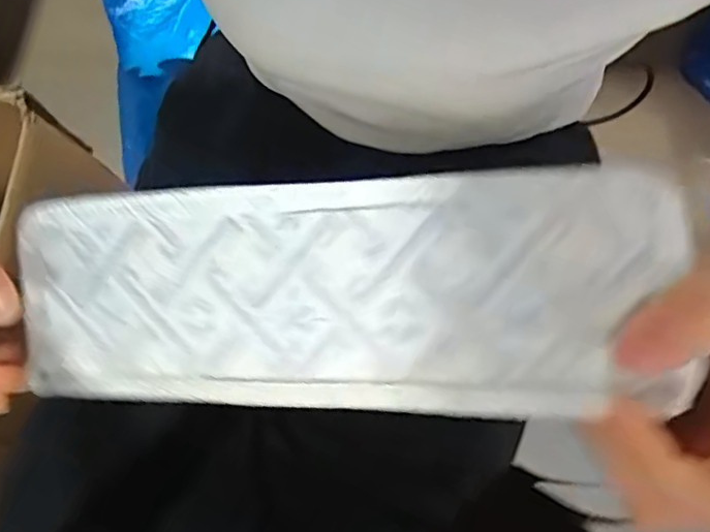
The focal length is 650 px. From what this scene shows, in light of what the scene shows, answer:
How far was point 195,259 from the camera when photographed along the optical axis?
10.90 inches

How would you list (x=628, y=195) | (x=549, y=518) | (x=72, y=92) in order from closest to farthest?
(x=628, y=195), (x=549, y=518), (x=72, y=92)

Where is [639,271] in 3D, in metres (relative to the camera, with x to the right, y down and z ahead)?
(0.099, 0.002, 0.243)

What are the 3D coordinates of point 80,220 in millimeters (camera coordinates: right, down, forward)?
(-126, -21, 287)

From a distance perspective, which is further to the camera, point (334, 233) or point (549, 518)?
point (549, 518)

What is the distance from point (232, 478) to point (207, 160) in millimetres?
244

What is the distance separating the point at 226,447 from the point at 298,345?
0.823 ft

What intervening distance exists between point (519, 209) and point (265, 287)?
0.104 meters

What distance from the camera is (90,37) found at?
4.815 feet

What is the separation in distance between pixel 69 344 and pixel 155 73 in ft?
2.685

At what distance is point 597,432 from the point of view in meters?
0.245

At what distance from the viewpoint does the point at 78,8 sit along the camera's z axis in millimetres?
1452

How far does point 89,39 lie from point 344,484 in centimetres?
133.6

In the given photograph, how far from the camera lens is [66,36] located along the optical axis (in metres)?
1.409

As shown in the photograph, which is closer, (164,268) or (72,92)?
(164,268)

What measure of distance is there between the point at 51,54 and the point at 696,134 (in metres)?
1.317

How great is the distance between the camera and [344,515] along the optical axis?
490 millimetres

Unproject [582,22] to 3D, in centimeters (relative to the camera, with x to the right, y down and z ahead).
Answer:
(9.1, -9.9, 27.8)

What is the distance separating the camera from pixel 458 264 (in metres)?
0.257

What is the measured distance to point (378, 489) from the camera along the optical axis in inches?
19.61

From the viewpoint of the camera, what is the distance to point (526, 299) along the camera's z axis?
0.827ft

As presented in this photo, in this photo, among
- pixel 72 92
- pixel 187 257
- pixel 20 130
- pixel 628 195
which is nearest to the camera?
pixel 628 195

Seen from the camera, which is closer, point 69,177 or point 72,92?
point 69,177
